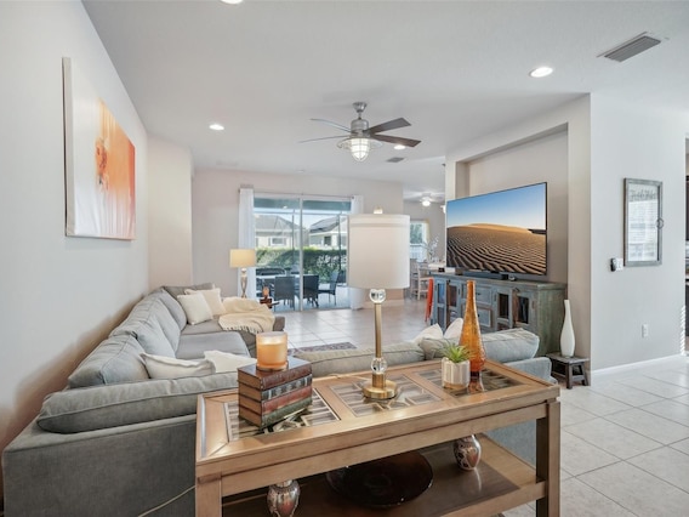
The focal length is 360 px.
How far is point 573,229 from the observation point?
11.9 ft

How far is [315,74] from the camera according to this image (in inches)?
120

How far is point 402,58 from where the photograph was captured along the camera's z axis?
2.76m

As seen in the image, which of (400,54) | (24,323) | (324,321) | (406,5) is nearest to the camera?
(24,323)

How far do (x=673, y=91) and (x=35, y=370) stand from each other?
5253 mm

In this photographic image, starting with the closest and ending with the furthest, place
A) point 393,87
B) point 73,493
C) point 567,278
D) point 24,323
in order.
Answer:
1. point 73,493
2. point 24,323
3. point 393,87
4. point 567,278

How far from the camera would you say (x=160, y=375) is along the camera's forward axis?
1.61 meters

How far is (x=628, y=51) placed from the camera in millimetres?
2648

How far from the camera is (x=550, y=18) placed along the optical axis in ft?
7.45

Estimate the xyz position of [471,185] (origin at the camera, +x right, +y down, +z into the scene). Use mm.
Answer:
(1926, -1113, 5410)

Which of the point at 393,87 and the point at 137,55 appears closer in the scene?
the point at 137,55

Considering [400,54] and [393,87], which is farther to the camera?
[393,87]

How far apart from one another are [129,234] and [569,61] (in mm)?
3958

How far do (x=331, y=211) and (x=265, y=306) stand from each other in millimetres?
3840

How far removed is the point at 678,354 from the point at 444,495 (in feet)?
14.1

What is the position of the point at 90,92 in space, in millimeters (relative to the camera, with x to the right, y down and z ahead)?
(-1522, -993, 2187)

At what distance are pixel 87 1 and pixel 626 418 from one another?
462cm

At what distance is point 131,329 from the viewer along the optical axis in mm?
2098

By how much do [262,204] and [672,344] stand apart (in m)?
6.67

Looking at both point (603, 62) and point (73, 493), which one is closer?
point (73, 493)

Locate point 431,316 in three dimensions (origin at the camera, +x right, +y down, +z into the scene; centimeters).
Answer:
(139, 92, 570)

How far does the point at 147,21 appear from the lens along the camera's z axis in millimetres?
2310

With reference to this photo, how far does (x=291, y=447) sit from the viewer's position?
3.35ft
